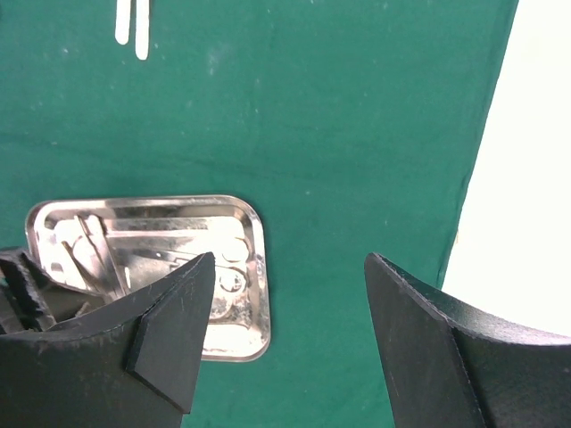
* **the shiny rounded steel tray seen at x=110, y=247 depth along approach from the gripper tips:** 0.12 metres
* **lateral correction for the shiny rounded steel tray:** left
